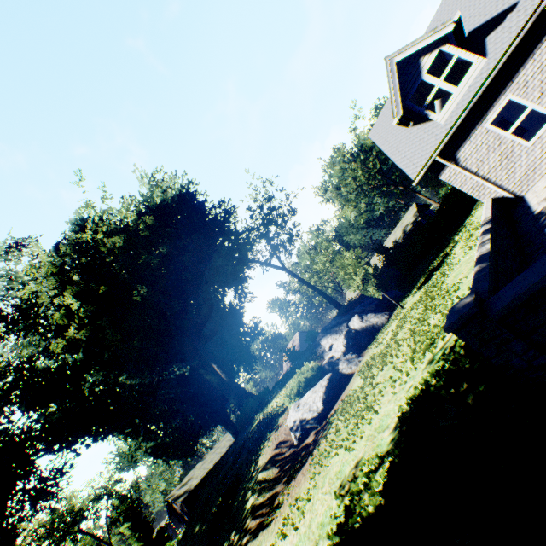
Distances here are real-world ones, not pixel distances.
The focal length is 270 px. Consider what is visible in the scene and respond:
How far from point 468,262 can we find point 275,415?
42.0 feet

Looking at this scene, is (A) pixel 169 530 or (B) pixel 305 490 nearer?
(B) pixel 305 490

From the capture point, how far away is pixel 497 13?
9445 millimetres

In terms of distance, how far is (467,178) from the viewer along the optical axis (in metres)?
10.6

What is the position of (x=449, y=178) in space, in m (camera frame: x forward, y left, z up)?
(10.91, -7.04, 3.77)

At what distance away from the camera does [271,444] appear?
13.4 m

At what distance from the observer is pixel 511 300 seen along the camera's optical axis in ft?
9.02

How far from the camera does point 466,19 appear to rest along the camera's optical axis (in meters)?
10.9

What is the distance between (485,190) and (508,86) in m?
3.35

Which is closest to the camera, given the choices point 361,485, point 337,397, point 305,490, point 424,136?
point 361,485

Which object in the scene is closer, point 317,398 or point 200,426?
point 317,398

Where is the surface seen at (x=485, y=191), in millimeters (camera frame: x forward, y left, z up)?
(10367, -8083, 3094)

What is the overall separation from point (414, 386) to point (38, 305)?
32.9 metres

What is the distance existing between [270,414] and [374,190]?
56.5m

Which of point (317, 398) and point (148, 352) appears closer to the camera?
point (317, 398)

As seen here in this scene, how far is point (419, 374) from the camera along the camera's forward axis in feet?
20.4

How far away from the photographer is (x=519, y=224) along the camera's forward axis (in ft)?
25.1

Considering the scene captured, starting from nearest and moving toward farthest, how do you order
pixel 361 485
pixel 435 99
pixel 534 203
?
pixel 361 485
pixel 534 203
pixel 435 99

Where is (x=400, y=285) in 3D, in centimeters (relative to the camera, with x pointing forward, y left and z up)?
(3078, -1438, -139)

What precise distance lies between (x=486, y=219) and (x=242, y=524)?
12.5m

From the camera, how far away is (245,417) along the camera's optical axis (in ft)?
75.5

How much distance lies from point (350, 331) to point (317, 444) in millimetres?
9080

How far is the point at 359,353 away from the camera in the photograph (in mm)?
17031
